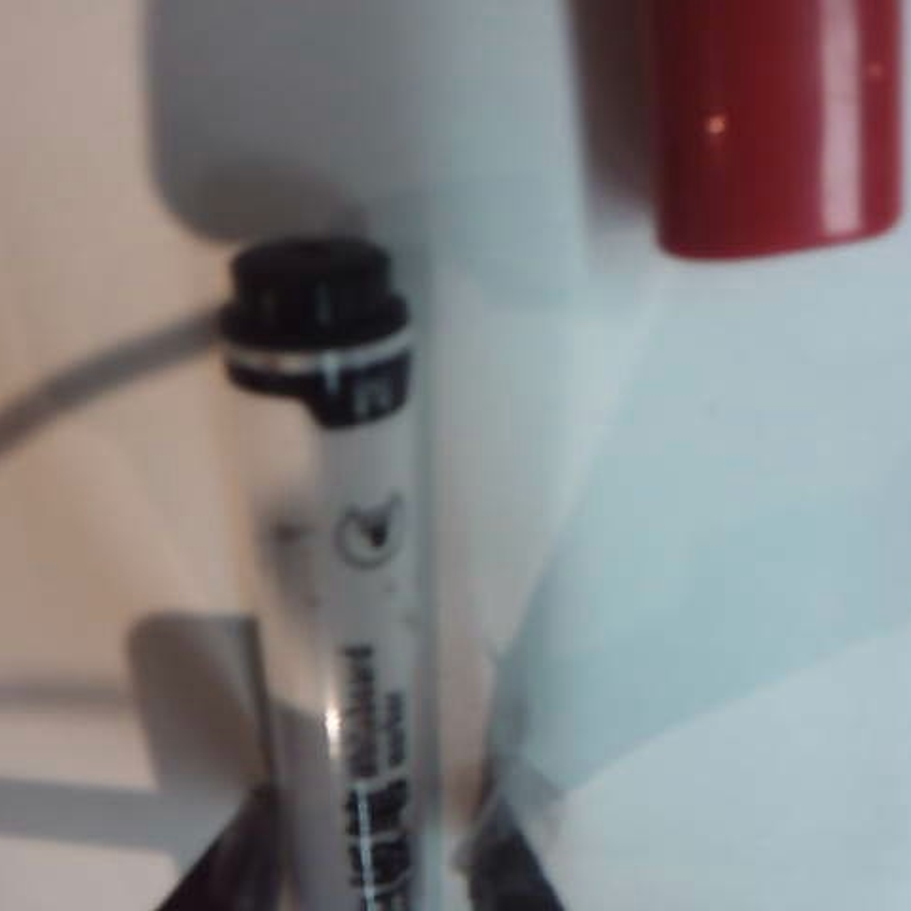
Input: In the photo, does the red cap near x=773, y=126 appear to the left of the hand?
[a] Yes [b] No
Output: b
